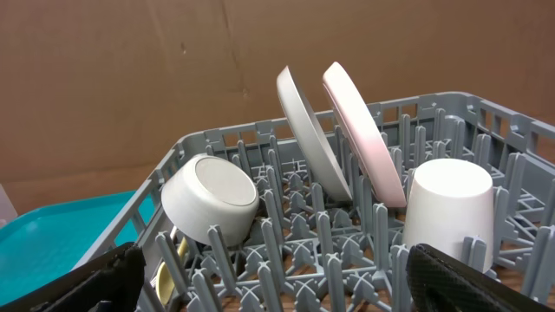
Operator: Which one is more distant from the lens: point (215, 220) or point (144, 132)? Reply in plain English.
Robot: My answer is point (144, 132).
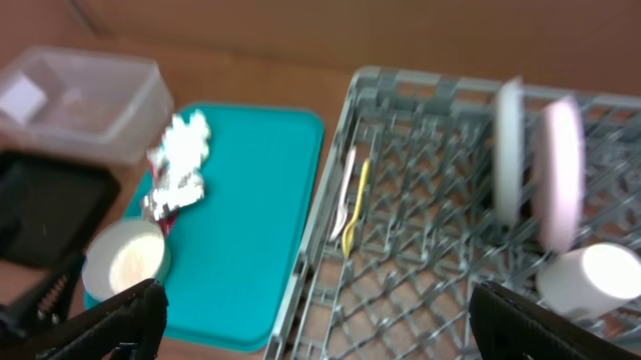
Operator: Which one is more distant from the lens: point (163, 168) or point (526, 275)? Reply in plain English.
Robot: My answer is point (163, 168).
